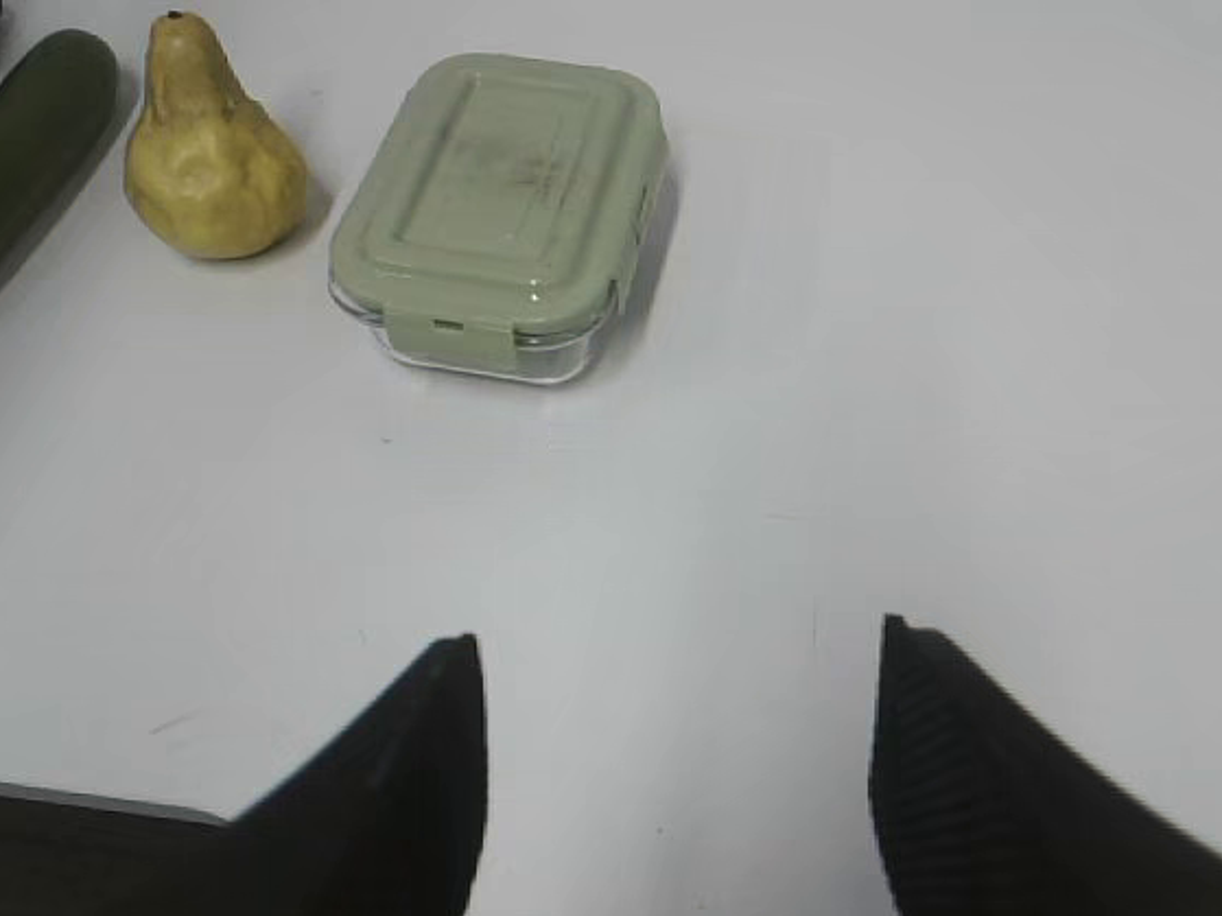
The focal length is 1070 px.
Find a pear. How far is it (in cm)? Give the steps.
Location: (217, 175)
Edges: (127, 195), (257, 102)
Size in the image = √((257 − 127)² + (195 − 102)²) = 160 px
Actual size ≈ 6.1 cm
Depth = focal length × actual size ÷ size in the image = 1070 × 6.1 ÷ 160 = 40.8 cm
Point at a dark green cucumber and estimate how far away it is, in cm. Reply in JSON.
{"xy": [51, 108], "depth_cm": 45.5}
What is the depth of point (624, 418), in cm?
41.6
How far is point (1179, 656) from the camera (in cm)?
36.5
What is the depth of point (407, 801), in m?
0.088
